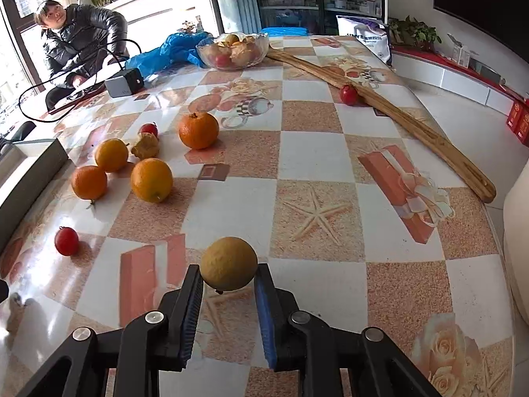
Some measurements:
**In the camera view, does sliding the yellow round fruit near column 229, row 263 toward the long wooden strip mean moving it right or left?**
right

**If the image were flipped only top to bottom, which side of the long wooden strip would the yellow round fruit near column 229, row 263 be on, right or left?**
left

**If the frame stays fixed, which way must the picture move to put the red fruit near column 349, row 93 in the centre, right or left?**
left

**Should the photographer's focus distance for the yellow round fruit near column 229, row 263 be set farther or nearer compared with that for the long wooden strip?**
nearer

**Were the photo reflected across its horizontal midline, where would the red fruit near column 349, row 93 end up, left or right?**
right

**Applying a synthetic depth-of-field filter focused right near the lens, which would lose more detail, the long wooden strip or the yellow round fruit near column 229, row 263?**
the long wooden strip

